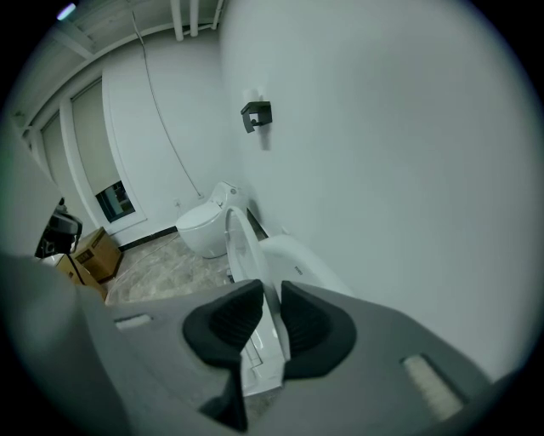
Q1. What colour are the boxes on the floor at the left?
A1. Brown

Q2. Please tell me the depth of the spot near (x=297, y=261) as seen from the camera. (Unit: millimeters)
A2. 295

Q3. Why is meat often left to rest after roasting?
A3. Resting lets the juices settle back through the meat, so less is lost when it's carved.

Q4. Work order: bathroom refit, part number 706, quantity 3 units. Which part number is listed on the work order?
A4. The part number listed is 706.

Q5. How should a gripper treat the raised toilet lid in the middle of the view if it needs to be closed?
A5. Hold it lightly by the edge and lower it slowly so that it doesn't slam.

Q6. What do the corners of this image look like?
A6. The corners are dark, as the wide-angle lens leaves a rounded black border around the view.

